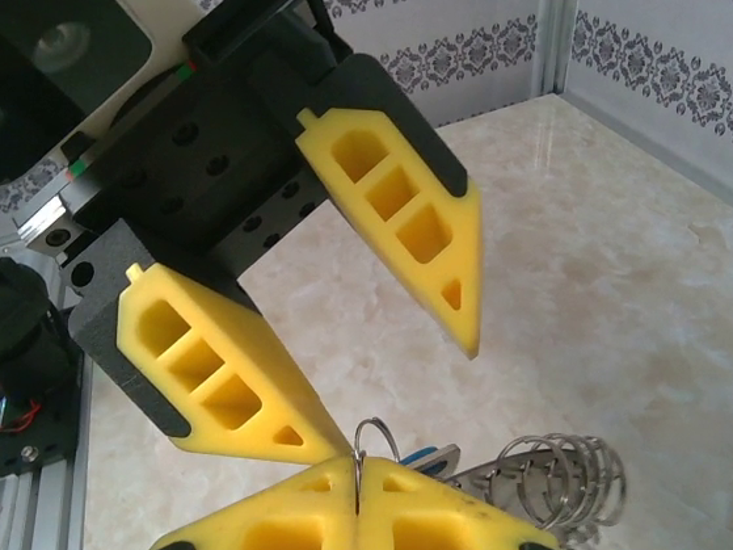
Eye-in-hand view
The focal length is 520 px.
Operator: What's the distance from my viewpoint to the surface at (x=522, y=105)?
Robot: 0.799 m.
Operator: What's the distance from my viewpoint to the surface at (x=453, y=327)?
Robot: 0.114 m.
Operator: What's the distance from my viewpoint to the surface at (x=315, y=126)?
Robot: 0.117 m.
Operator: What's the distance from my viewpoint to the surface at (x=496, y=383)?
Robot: 0.447 m.
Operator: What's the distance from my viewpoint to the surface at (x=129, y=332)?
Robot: 0.113 m.
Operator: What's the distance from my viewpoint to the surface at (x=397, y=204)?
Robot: 0.121 m.
